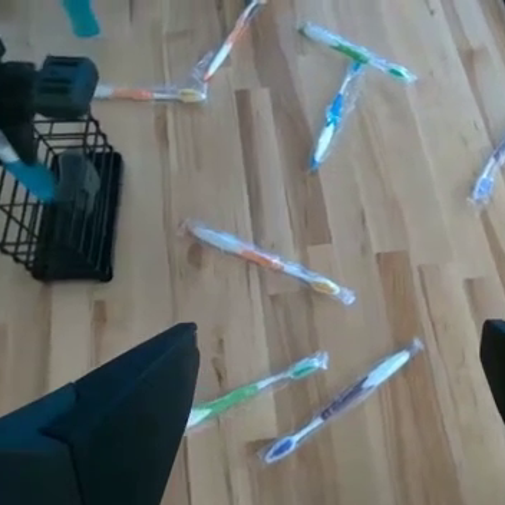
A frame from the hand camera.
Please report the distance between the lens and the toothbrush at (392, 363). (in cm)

47.3 centimeters

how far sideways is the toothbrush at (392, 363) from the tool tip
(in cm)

right: 7.8 centimeters

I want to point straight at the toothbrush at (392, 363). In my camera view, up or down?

down

